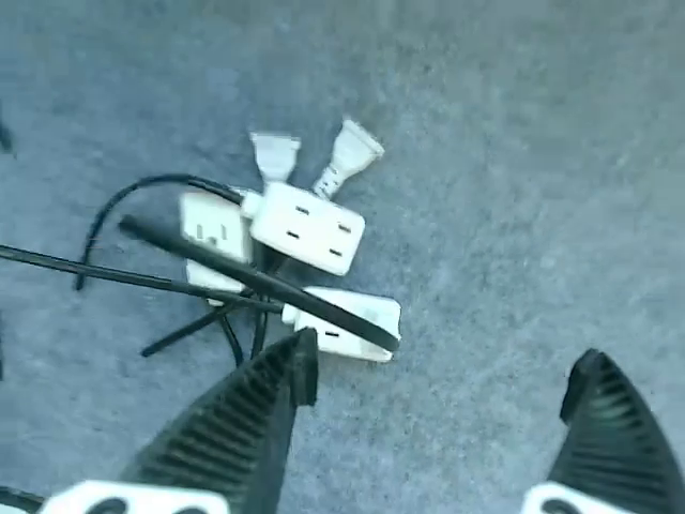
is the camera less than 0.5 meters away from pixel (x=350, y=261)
Yep
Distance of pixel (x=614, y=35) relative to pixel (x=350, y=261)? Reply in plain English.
Somewhere around 0.167 meters.
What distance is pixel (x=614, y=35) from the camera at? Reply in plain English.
The camera is 0.233 meters from pixel (x=614, y=35).
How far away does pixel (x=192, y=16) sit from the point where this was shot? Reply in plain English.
The depth is 0.241 meters.
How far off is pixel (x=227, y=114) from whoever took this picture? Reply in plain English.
About 0.245 meters from the camera.
